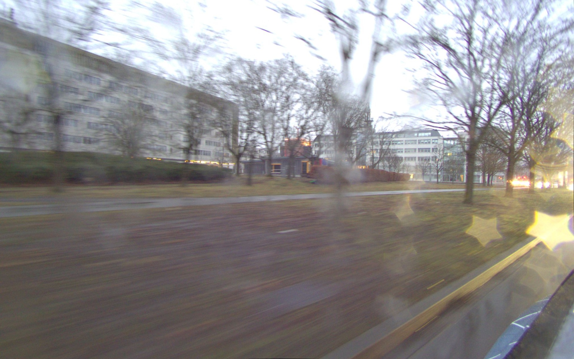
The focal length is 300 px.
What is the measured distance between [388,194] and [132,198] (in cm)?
1384

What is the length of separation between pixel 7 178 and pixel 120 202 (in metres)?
11.7

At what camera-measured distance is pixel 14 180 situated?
16893mm

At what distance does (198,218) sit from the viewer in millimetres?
7763

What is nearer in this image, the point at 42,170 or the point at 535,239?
the point at 535,239

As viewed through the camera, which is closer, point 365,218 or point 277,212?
point 365,218

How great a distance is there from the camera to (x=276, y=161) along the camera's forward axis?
68.2 m

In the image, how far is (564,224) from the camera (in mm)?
9479

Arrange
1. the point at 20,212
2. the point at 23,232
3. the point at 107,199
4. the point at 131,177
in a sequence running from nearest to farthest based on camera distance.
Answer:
the point at 23,232
the point at 20,212
the point at 107,199
the point at 131,177

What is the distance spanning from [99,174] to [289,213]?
57.7ft

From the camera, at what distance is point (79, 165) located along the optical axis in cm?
1961

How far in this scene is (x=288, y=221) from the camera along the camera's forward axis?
7.83 m

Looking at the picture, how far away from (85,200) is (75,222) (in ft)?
16.4

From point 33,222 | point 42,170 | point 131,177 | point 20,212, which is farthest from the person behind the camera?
point 131,177

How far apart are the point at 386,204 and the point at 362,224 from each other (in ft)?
17.4

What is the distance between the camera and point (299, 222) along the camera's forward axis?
25.9ft

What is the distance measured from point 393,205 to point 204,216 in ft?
27.0

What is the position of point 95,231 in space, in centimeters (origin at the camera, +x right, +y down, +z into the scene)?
(-377, 106, 595)

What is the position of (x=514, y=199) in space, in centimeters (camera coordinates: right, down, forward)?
(1385, 137, 1774)

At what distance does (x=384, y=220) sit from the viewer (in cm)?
846

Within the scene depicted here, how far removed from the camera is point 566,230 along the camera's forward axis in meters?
8.64

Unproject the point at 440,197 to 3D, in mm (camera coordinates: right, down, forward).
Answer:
(9634, 1243, 18193)

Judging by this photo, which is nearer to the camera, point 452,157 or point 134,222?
point 134,222
